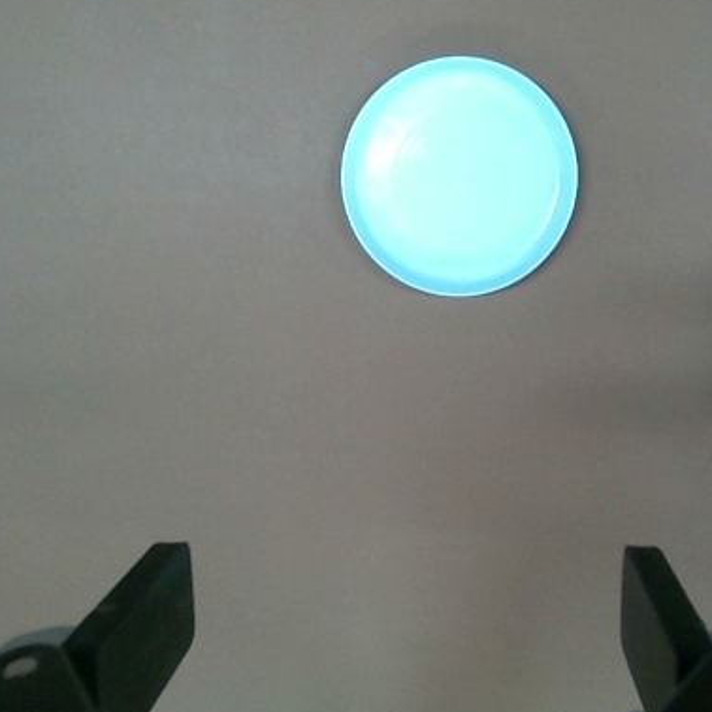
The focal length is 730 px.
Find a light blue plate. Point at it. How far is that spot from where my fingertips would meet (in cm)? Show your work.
Where the fingertips would meet: pixel (406, 587), depth ≈ 16.4 cm
Light blue plate: pixel (460, 151), depth ≈ 58.1 cm
Ahead = object depth − fingertip depth = 58.1 − 16.4 = 41.7 cm
Right of the fingertips ≈ 1.7 cm
Down from the fingertips ≈ -18.9 cm
Straight-line distance = √(ahead² + right² + down²) = √(41.7² + 1.7² + (-18.9)²) = 45.8 cm
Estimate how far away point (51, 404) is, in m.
0.64
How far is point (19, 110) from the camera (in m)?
0.60
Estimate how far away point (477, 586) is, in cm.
64.3
